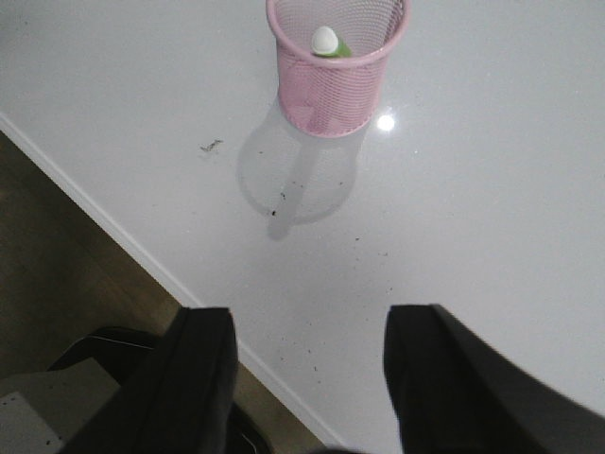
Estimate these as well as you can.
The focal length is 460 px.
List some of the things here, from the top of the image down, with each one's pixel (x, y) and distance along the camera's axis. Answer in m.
1. white and green marker: [325, 43], 0.267 m
2. pink mesh cup: [321, 97], 0.321 m

